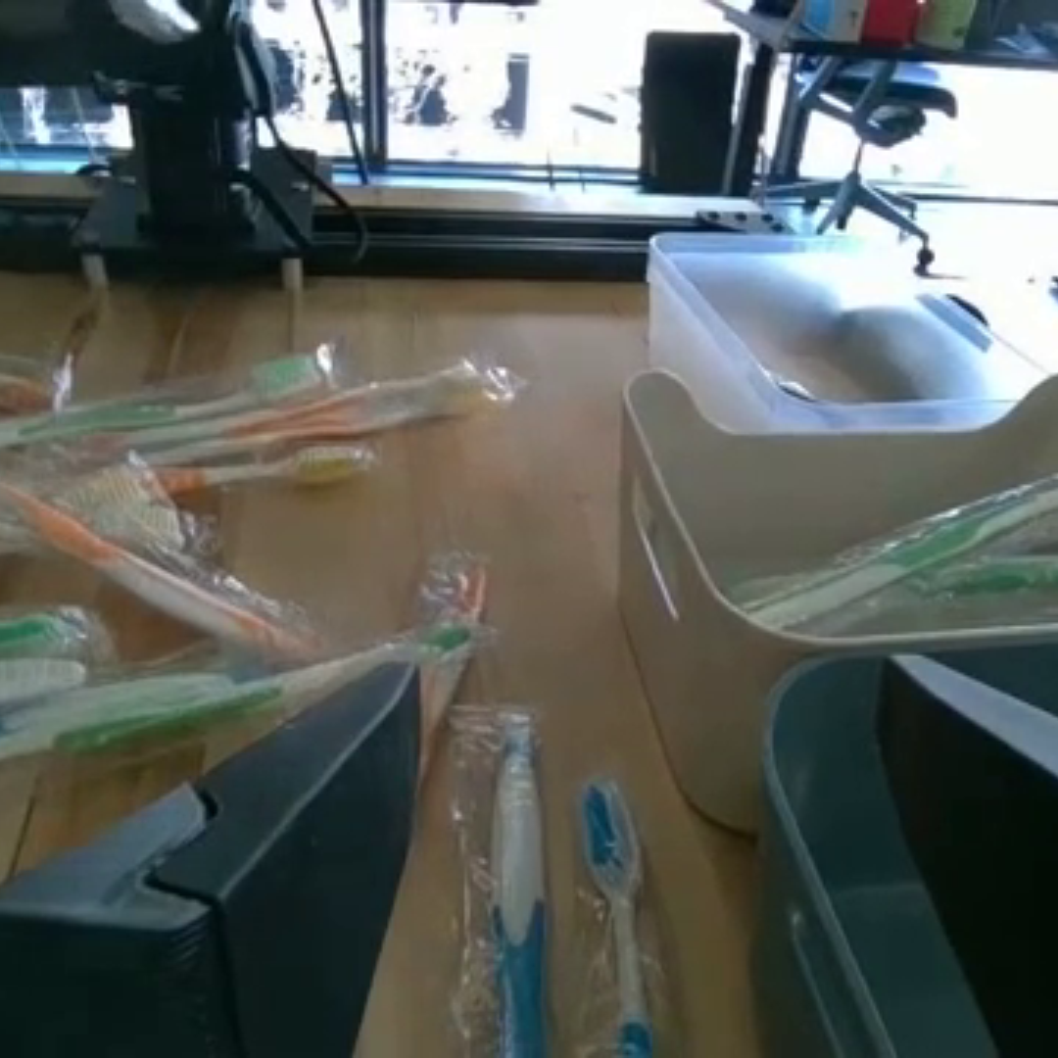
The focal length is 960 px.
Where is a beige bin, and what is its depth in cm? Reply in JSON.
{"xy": [745, 501], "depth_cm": 35.4}
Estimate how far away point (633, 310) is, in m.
0.572
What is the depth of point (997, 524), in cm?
30.7
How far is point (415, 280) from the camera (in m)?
0.576
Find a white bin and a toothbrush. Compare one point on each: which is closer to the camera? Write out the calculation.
White bin: pixel (803, 312), depth ~ 52.3 cm
Toothbrush: pixel (612, 853), depth ~ 24.8 cm
Compare the depths: 24.8 < 52.3
Closer: toothbrush
